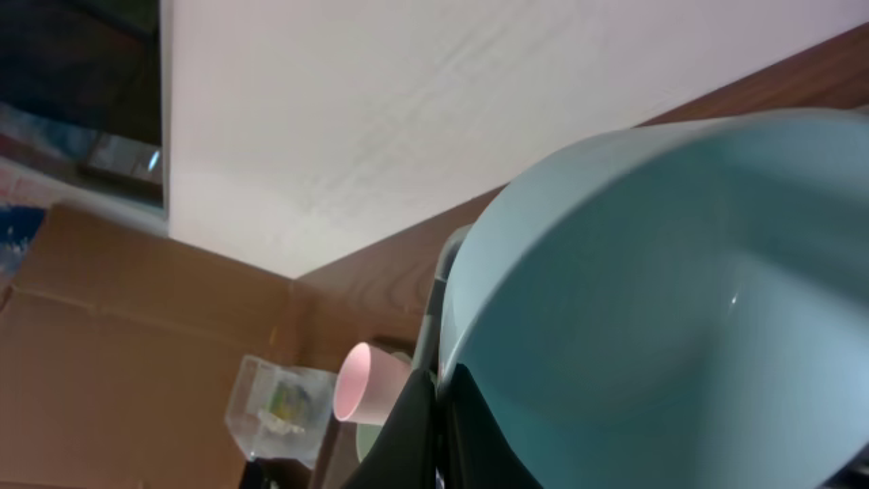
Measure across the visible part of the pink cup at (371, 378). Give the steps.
Actual span ≈ 7.1 cm
Endpoints: (350, 421), (385, 351)
Apparent span = √((385 - 350)² + (421 - 351)²) = 78 px
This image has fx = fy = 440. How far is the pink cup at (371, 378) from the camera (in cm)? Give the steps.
Distance = focal length · actual span / apparent span = 440 · 7.1 / 78 = 40.1 cm
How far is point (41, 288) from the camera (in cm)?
103.6
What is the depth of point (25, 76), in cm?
109.6
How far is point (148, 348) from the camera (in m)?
1.12
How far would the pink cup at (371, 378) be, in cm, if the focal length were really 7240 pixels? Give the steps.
Distance = focal length · actual span / apparent span = 7240 · 7.1 / 78 = 659.0 cm
